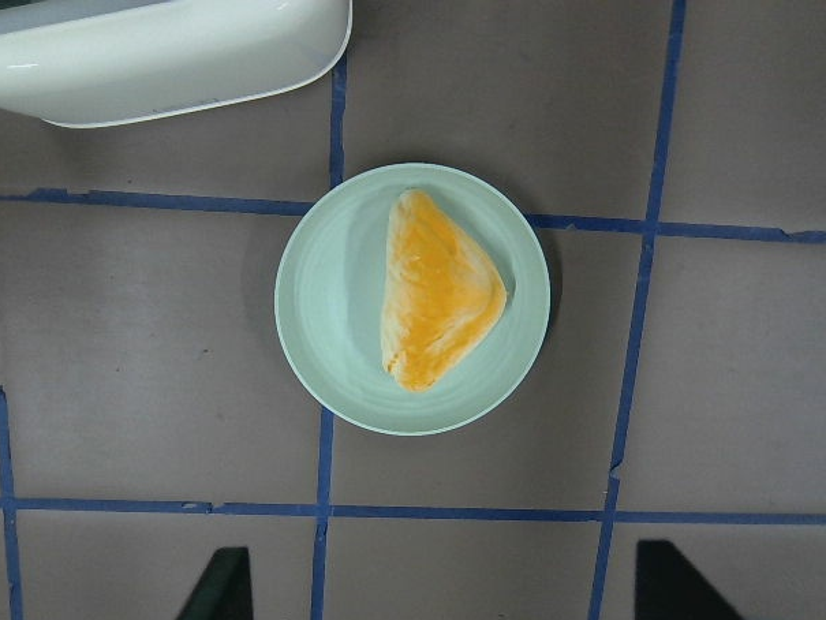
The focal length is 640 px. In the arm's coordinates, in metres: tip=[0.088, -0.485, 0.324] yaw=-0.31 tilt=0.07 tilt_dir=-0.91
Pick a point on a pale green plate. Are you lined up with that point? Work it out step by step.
Pale green plate: at (320, 301)
Spot straight below the gripper: (384, 346)
Gap right in the image ≈ -0.045 m
Gap up in the image ≈ 0.032 m
Image right, in the arm's axes = (cos(yaw), sin(yaw)) = (cos(-0.31), sin(-0.31)) = (0.952, -0.305)
Image up, in the arm's axes = (-sin(yaw), cos(yaw)) = (0.305, 0.952)
Move = gap right × image right + gap up × image up = -0.045 × (0.952, -0.305) + 0.032 × (0.305, 0.952) = (-0.033, 0.044) m
Goal = tip + move = (0.088, -0.485) + (-0.033, 0.044) = (0.055, -0.441) m
Length of the move = √((-0.033)² + 0.044²) = 0.055 m
Lined up (within 0.02 m)? 0.055 ≥ 0.02, so no
